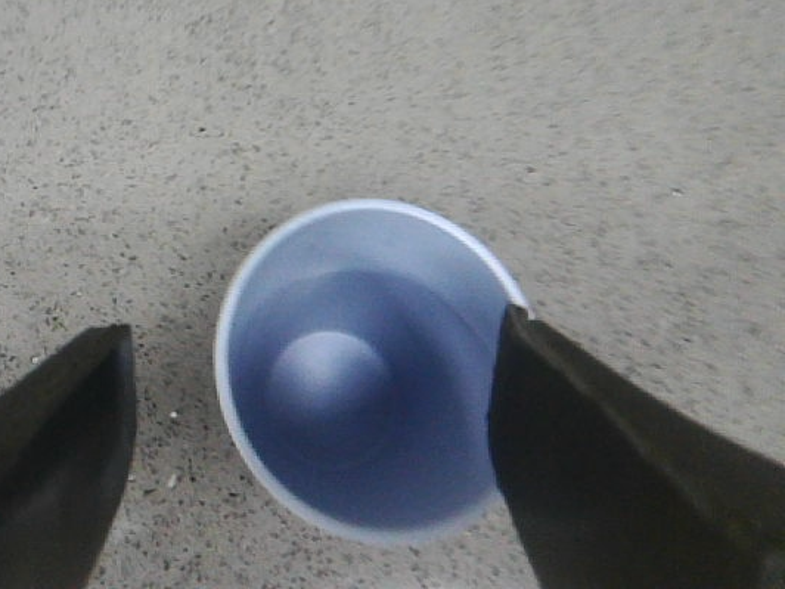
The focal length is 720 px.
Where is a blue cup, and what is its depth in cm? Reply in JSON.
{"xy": [360, 322], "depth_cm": 27.0}
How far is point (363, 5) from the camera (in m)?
0.340
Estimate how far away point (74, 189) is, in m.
0.292
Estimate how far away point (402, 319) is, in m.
0.248
